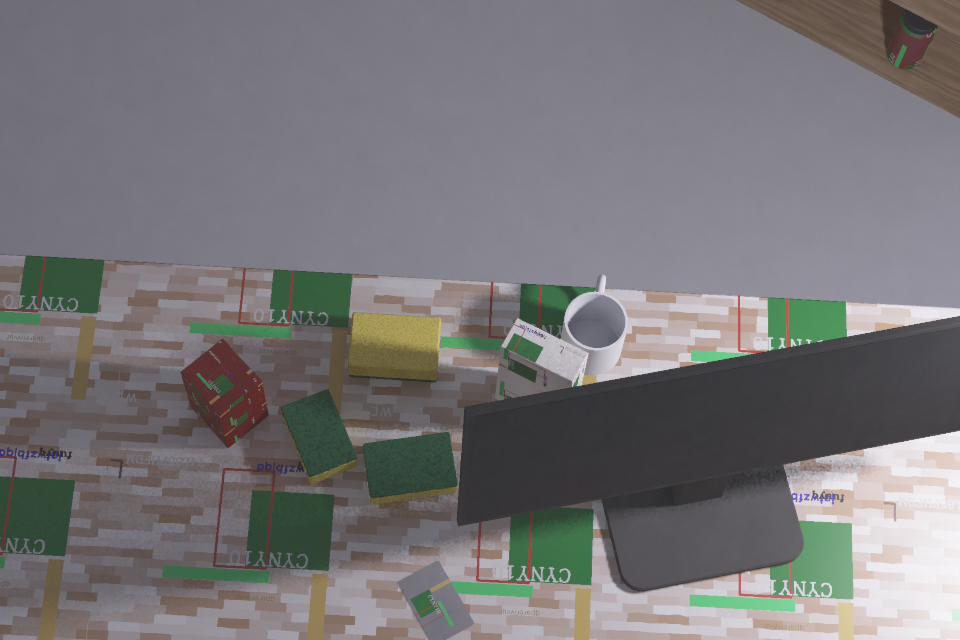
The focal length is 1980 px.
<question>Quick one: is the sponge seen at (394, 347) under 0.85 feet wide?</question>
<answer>Yes</answer>
